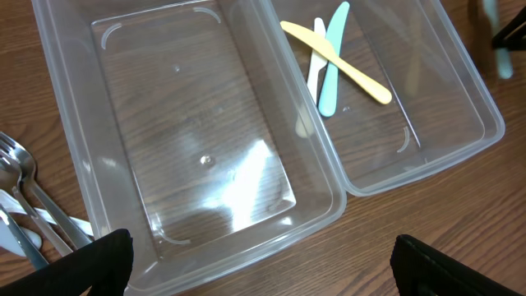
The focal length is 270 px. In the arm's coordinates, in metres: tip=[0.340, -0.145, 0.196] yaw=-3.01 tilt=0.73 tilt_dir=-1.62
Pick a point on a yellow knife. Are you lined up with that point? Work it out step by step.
Yellow knife: pixel (320, 44)
Going straight down, the gripper lands at: (232, 226)
Error right in the image ~ 0.105 m
Error up in the image ~ 0.231 m
Image right, in the arm's axes = (cos(yaw), sin(yaw)) = (cos(-3.01), sin(-3.01)) = (-0.991, -0.131)
Image up, in the arm's axes = (-sin(yaw), cos(yaw)) = (0.131, -0.991)
Move = error right * image right + error up * image up = 0.105 * (-0.991, -0.131) + 0.231 * (0.131, -0.991) = (-0.074, -0.243) m
Target = tip + move = (0.340, -0.145) + (-0.074, -0.243) = (0.266, -0.388) m
Distance to move = sqrt((-0.074)**2 + (-0.243)**2) = 0.254 m
Lined up (within 0.02 m)? 0.254 >= 0.02, so no
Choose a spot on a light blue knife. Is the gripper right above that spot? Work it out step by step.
Light blue knife: pixel (337, 25)
Going straight down, the gripper lands at: (232, 226)
Error right in the image ~ 0.130 m
Error up in the image ~ 0.266 m
Image right, in the arm's axes = (cos(yaw), sin(yaw)) = (cos(-3.01), sin(-3.01)) = (-0.991, -0.131)
Image up, in the arm's axes = (-sin(yaw), cos(yaw)) = (0.131, -0.991)
Move = error right * image right + error up * image up = 0.130 * (-0.991, -0.131) + 0.266 * (0.131, -0.991) = (-0.094, -0.281) m
Target = tip + move = (0.340, -0.145) + (-0.094, -0.281) = (0.246, -0.426) m
Distance to move = sqrt((-0.094)**2 + (-0.281)**2) = 0.296 m
Lined up (within 0.02 m)? 0.296 >= 0.02, so no
